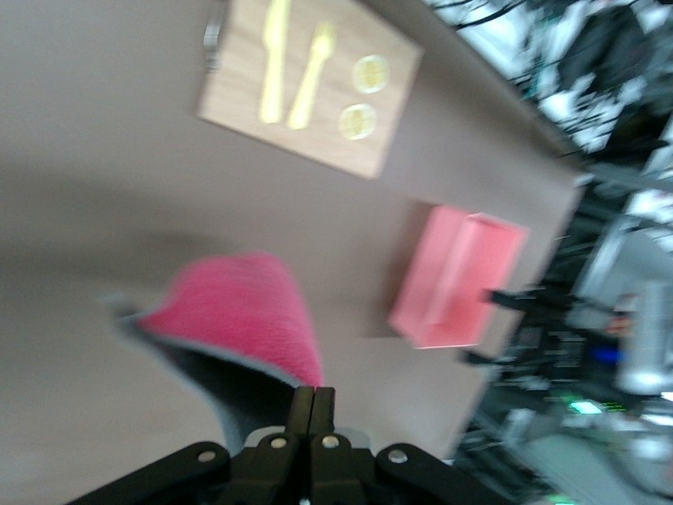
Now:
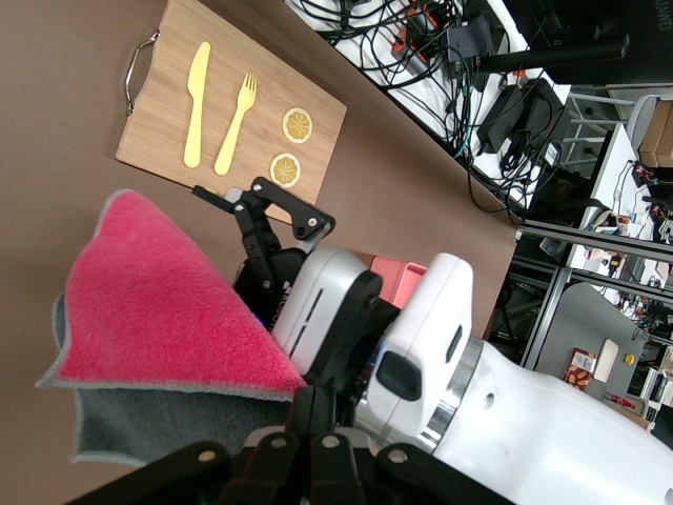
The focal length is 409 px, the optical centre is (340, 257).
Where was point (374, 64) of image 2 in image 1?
[448, 1]
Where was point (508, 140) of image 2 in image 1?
[585, 78]
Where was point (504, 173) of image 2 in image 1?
[573, 114]
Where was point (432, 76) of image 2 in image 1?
[513, 9]
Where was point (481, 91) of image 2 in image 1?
[561, 22]
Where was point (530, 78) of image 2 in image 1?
[620, 4]
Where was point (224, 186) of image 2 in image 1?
[296, 140]
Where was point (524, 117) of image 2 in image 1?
[607, 52]
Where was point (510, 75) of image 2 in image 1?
[596, 2]
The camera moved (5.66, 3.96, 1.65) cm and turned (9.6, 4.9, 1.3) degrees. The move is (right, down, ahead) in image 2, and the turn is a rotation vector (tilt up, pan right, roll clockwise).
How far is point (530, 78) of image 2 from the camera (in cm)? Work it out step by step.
In image 1: (620, 4)
Lens distortion: small
Corrected for the turn = (620, 4) rotated by (-9.6, -4.9, -1.3) degrees = (547, 95)
Shift in x = 547 − 530 = 17 px
Pixels from centre = 547 − 340 = 207 px
Depth = (focal length × move right − pixels from centre × move ahead) / shift = (409 × 5.66 − 207 × 1.65) / 17 = (2314.94 − 341.55) / 17 = 1973.39 / 17 = 116.1 cm
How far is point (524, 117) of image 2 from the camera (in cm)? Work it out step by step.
In image 1: (607, 52)
Lens distortion: small
Corrected for the turn = (607, 52) rotated by (-9.6, -4.9, -1.3) degrees = (541, 134)
Shift in x = 541 − 524 = 17 px
Pixels from centre = 541 − 340 = 201 px
Depth = (focal length × move right − pixels from centre × move ahead) / shift = (409 × 5.66 − 201 × 1.65) / 17 = (2314.94 − 331.65) / 17 = 1983.29 / 17 = 116.7 cm
